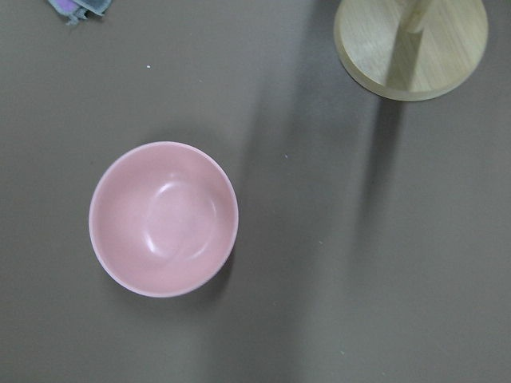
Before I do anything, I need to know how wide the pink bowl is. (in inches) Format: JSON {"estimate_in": 5.2}
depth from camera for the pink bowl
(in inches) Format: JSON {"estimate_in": 14.7}
